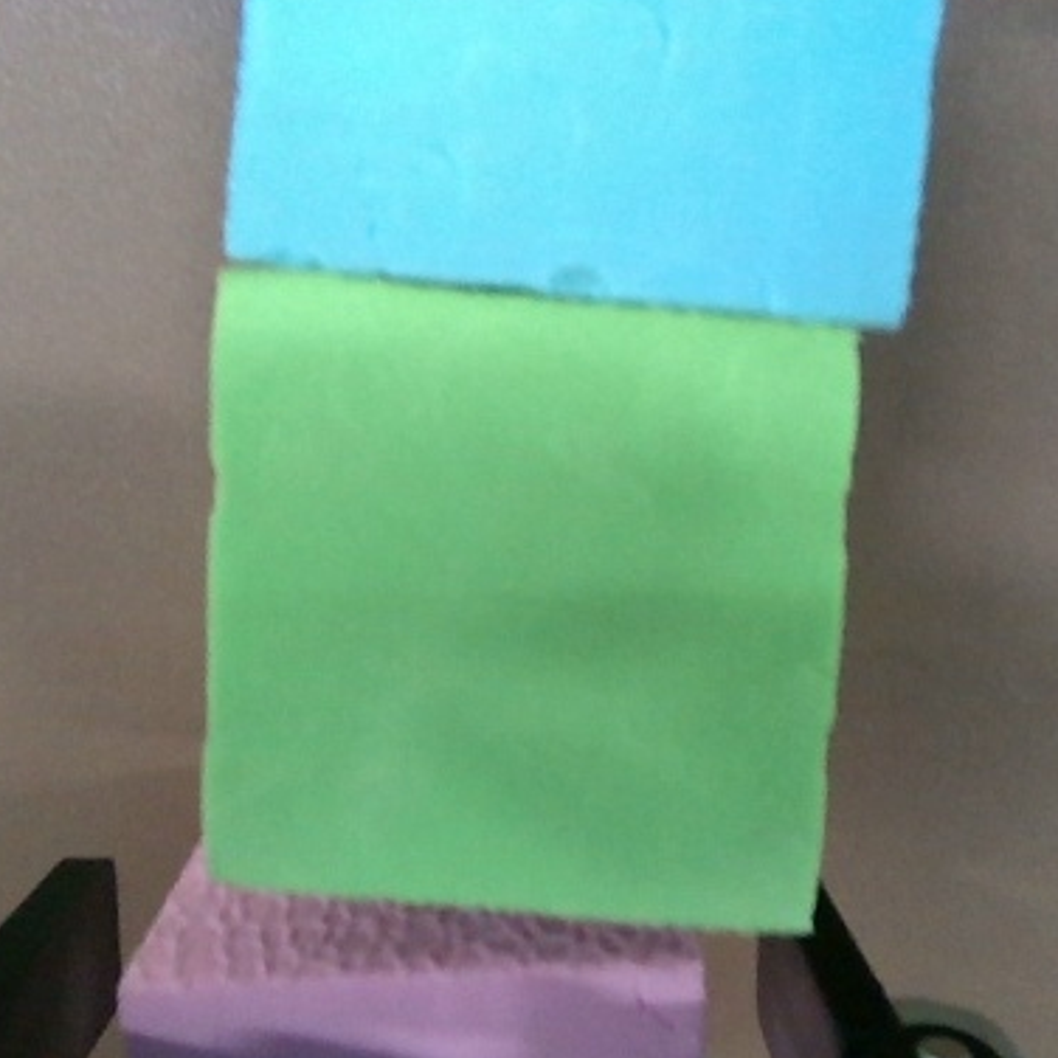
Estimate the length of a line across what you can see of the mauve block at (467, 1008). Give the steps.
True size ≈ 5.9 cm
Endpoints: (119, 1008), (702, 1008)
Size in the image = 702 − 119 = 583 px
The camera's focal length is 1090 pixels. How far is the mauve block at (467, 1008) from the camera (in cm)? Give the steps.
Depth = focal length × true size ÷ size in the image = 1090 × 5.9 ÷ 583 = 11.0 cm
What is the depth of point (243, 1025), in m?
0.110
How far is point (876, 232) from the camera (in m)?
0.091
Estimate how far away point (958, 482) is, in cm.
15.5
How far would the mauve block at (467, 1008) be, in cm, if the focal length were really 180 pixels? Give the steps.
Depth = focal length × true size ÷ size in the image = 180 × 5.9 ÷ 583 = 1.8 cm
